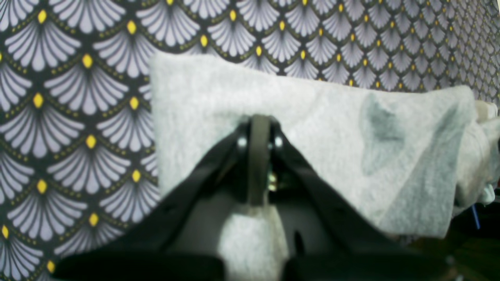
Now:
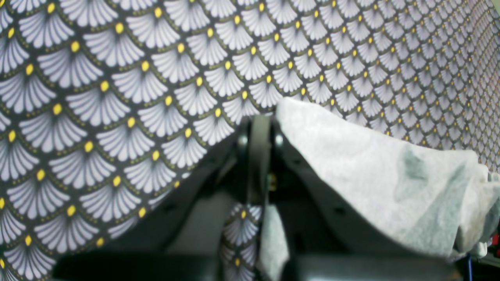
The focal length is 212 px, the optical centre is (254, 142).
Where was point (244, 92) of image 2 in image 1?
[89, 60]
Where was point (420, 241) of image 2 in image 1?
[405, 216]
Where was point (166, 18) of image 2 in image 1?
out of view
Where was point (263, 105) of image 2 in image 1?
[133, 76]
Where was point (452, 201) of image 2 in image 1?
[441, 158]
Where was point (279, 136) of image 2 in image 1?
on the gripper
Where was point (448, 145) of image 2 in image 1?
[432, 83]
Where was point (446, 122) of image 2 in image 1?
[427, 55]
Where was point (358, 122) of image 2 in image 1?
[305, 75]
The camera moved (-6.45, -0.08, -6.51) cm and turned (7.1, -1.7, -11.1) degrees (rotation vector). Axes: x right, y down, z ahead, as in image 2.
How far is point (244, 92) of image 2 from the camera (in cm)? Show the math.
Same point in image 1: (89, 60)
Lens distortion: small
Without the rotation = (89, 60) rotated by (-7.1, 1.7, 11.1) degrees = (121, 63)
Disparity in x = 121 − 244 = -123 px
Pixels from centre = 121 − 254 = -133 px
Depth = (focal length × move right − pixels from centre × move ahead) ÷ disparity = (212 × (-6.45) − (-133) × (-6.51)) ÷ (-123) = (-1367.4 − 865.83) ÷ (-123) = -2233.23 ÷ (-123) = 18.2 cm
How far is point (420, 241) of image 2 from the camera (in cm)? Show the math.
Same point in image 1: (405, 216)
Lens distortion: small
Without the rotation = (405, 216) rotated by (-7.1, 1.7, 11.1) degrees = (403, 280)
Disparity in y = 280 − 241 = 39 px
Pixels from centre = 280 − 142 = 138 px
Depth = (focal length × move down − pixels from centre × move ahead) ÷ disparity = (212 × (-0.08) − 138 × (-6.51)) ÷ 39 = (-16.96 − (-898.38)) ÷ 39 = 881.42 ÷ 39 = 22.6 cm
